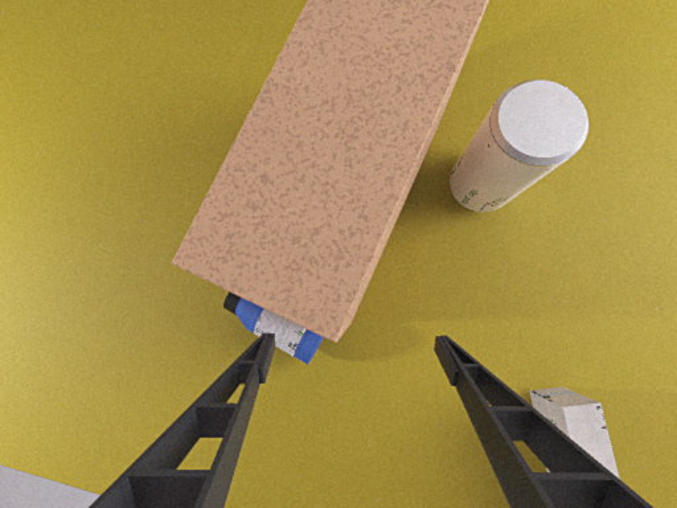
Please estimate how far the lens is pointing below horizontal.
approx. 80 degrees
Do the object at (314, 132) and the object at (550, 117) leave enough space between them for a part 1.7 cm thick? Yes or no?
yes
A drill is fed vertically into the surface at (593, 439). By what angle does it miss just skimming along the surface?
approx. 90 degrees
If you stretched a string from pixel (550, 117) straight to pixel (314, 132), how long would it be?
approx. 16.8 cm
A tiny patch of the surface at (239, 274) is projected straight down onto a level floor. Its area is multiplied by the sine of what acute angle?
approx. 90 degrees
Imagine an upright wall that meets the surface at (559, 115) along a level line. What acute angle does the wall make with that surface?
approx. 90 degrees
